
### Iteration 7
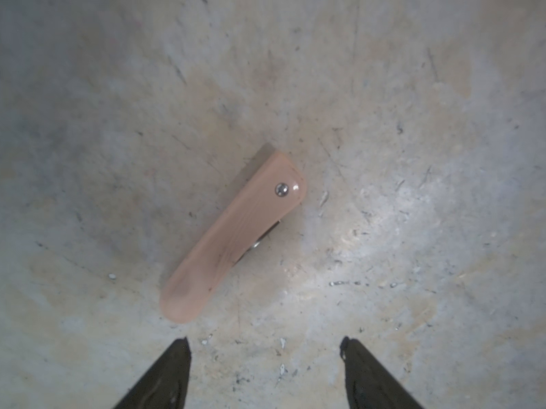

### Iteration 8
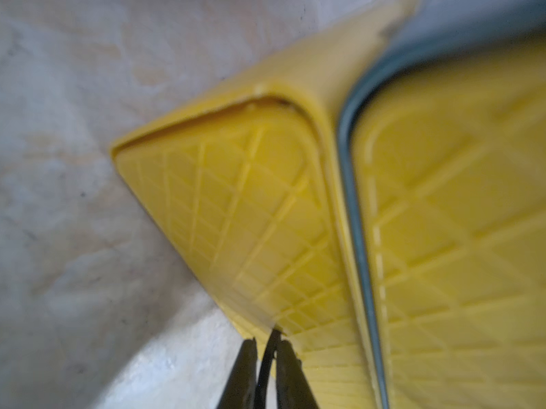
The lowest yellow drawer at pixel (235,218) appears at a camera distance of 5.6 centimetres.
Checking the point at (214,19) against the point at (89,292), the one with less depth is the point at (89,292).
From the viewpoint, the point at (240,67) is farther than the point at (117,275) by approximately 4.7 centimetres.
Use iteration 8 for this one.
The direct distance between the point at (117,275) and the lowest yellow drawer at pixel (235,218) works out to 5.4 centimetres.

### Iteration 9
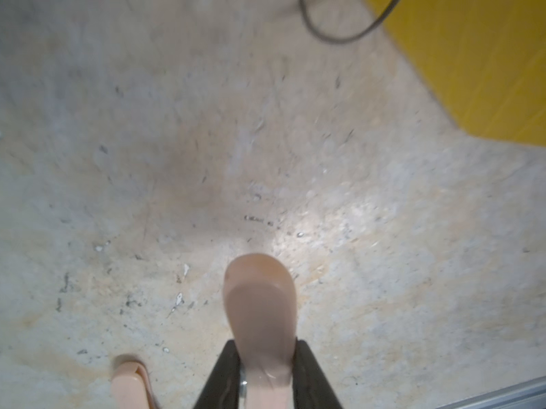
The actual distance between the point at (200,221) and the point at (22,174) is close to 8.7 centimetres.
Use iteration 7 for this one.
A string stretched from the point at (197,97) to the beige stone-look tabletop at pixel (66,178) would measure 7.2 centimetres.
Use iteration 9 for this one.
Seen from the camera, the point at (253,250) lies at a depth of 13.2 centimetres.
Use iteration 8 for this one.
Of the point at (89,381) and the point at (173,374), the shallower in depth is the point at (89,381).
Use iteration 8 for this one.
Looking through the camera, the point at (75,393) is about 6.7 centimetres away.
